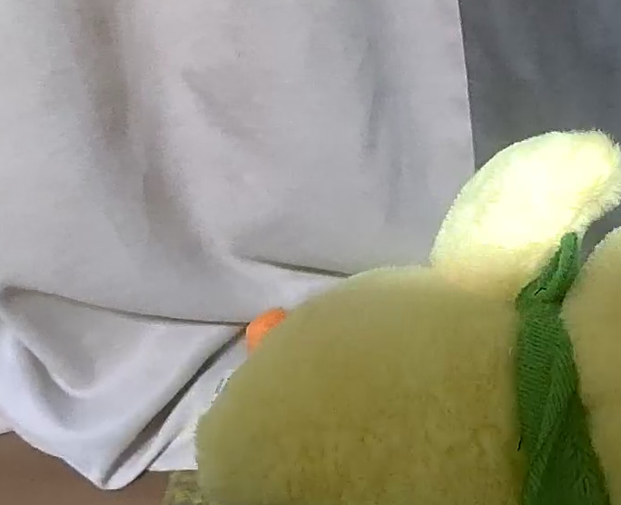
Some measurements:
Q1. Estimate how far the point at 245,11 lies from the point at 586,142 in the physical scene. (Unit: m) Answer in JSON.
A1. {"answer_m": 0.269}

Q2. the depth at the point at 586,142, in m? Answer in JSON.
A2. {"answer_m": 0.098}

Q3. Between the point at 41,20 and the point at 270,457, which is nearer the lens? Answer in JSON.
A3. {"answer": "point at 270,457"}

Q4. Is the point at 245,11 further away from the camera than the point at 409,418? Answer in JSON.
A4. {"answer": true}

Q5. Depth estimate for the point at 352,173, please. (Unit: m) Answer in JSON.
A5. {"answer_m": 0.371}

